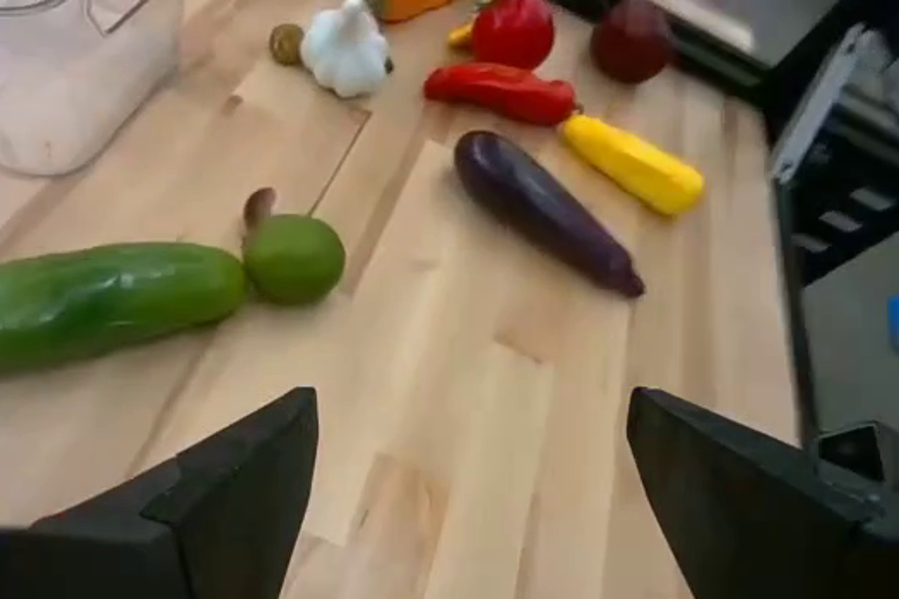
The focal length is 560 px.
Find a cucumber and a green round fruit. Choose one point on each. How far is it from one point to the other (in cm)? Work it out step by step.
Cucumber: at (50, 308), depth ≈ 23.1 cm
Green round fruit: at (293, 250), depth ≈ 28.0 cm
Gap in the image plane ≈ 9.6 cm
Depth gap = 28.0 − 23.1 = 4.9 cm
Total distance = √(gap in the image plane² + depth gap²) = √(9.6² + 4.9²) = 10.8 cm
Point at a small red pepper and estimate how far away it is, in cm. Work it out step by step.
Location: (499, 86)
Edge pixels: (433, 73), (574, 108)
Apparent size = √((574 − 433)² + (108 − 73)²) = 145 px
Real size ≈ 11.8 cm
Distance = focal length × real size ÷ apparent size = 560 × 11.8 ÷ 145 = 45.6 cm
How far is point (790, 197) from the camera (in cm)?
52.9
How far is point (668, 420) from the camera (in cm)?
9.1
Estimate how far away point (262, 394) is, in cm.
27.7
